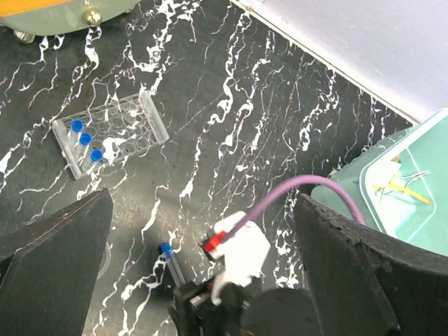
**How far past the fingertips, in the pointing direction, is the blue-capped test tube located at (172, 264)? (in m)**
0.096 m

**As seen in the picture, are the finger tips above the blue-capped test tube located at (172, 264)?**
yes

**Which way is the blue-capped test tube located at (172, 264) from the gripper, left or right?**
left

